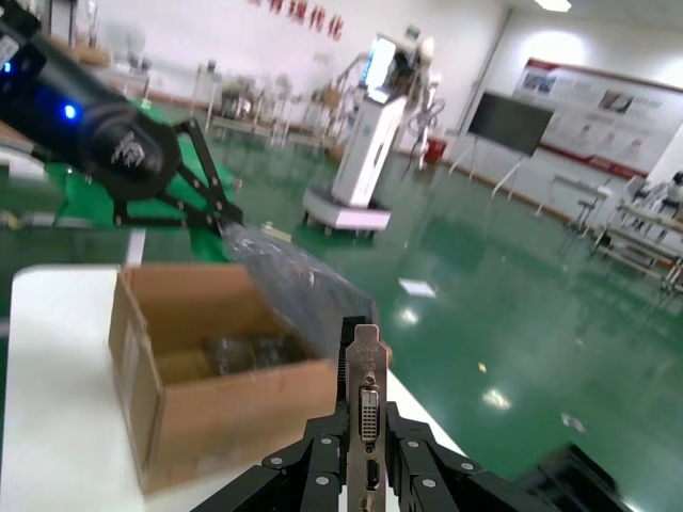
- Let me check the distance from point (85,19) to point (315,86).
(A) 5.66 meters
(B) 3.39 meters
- B
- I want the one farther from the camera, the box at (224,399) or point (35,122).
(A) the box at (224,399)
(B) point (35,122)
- A
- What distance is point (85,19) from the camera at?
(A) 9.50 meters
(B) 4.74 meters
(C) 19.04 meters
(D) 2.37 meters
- B
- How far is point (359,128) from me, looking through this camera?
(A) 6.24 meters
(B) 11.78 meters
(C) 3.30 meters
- C
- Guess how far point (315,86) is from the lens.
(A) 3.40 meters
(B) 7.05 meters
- B
